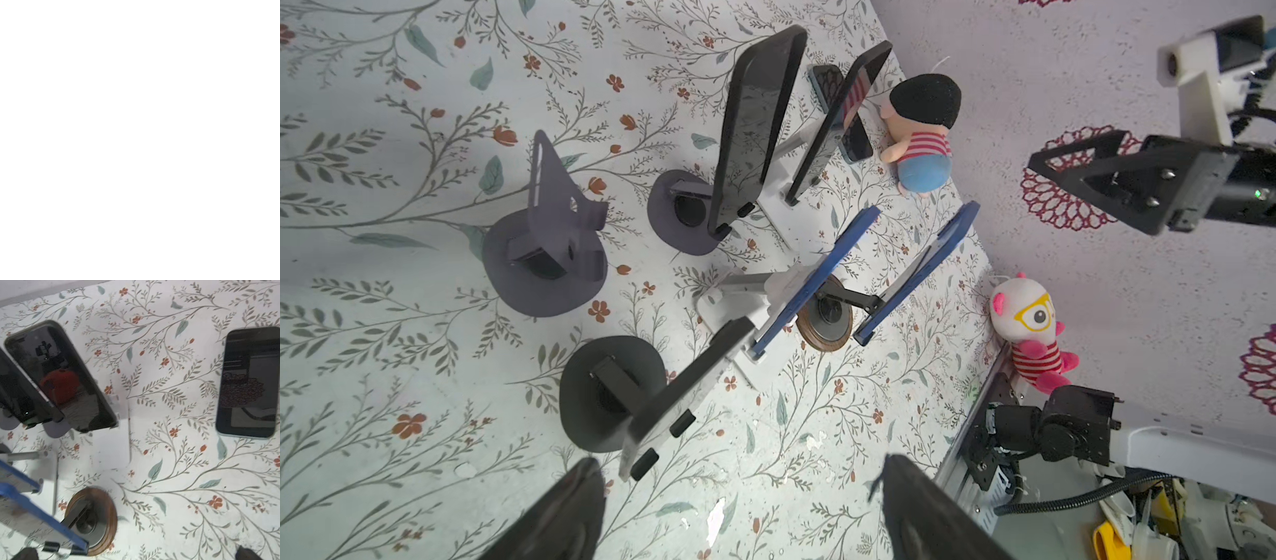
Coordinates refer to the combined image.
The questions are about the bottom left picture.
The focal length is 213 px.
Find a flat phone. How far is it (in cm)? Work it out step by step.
Location: (249, 381)
Opposite edges: (244, 437), (253, 327)
Span in the image = sqrt((253 - 244)^2 + (437 - 327)^2) = 110 px
Actual span: about 14.7 cm
Distance from the camera = focal length * actual span / span in the image = 213 * 14.7 / 110 = 28.5 cm
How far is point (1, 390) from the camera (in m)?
0.309
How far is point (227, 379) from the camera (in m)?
0.296
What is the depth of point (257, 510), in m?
0.255
